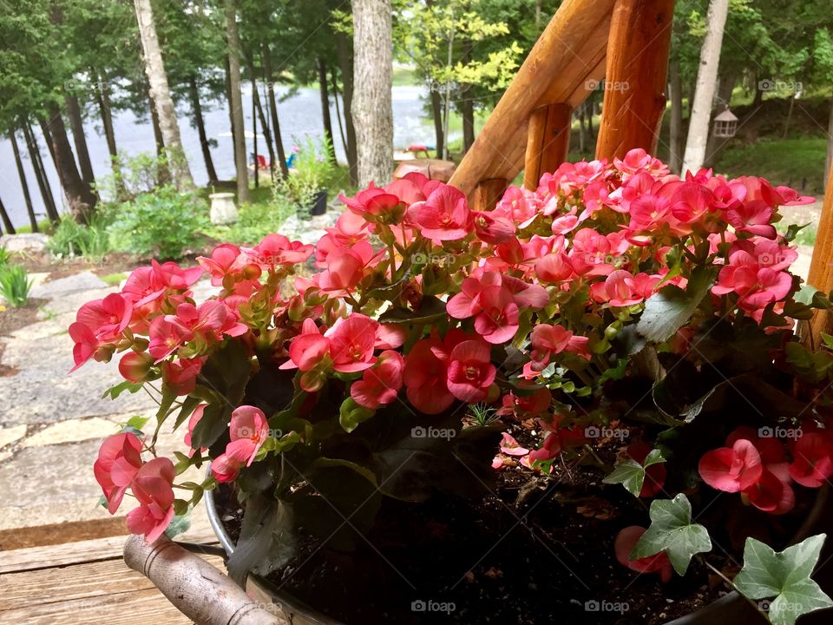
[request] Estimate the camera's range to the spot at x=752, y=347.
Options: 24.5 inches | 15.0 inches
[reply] 24.5 inches
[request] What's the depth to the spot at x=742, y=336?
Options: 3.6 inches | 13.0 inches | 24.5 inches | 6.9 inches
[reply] 24.5 inches
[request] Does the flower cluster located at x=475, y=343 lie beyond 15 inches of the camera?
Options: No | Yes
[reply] Yes
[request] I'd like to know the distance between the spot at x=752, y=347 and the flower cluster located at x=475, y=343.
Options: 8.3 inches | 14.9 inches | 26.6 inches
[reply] 8.3 inches
